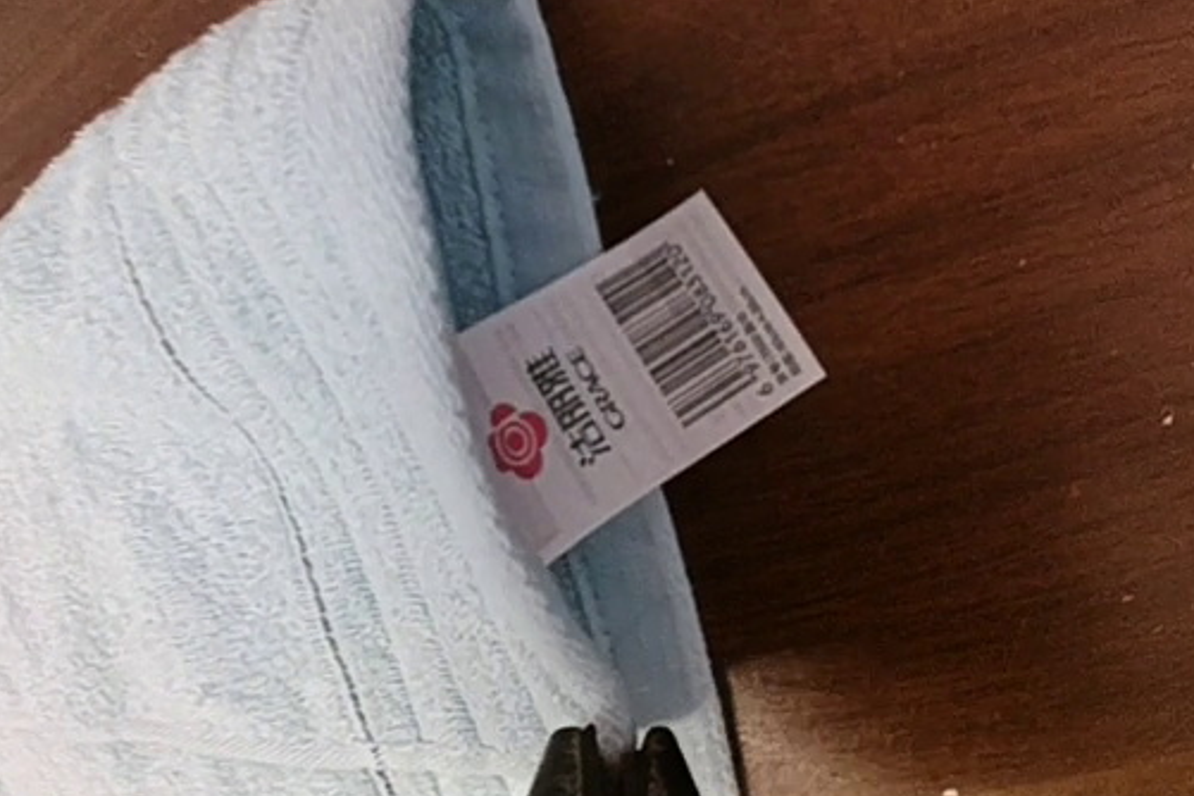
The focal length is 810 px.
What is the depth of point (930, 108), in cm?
9.4
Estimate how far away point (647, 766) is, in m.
0.080
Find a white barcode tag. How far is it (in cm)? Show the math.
Location: (656, 351)
Endpoints: (489, 459), (760, 277)
Span in pixels = √((760 − 489)² + (459 − 277)²) = 326 px
Actual span ≈ 4.2 cm
Depth = focal length × actual span ÷ span in pixels = 810 × 4.2 ÷ 326 = 10.4 cm
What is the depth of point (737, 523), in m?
0.108
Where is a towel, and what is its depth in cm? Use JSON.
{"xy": [187, 585], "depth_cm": 13.5}
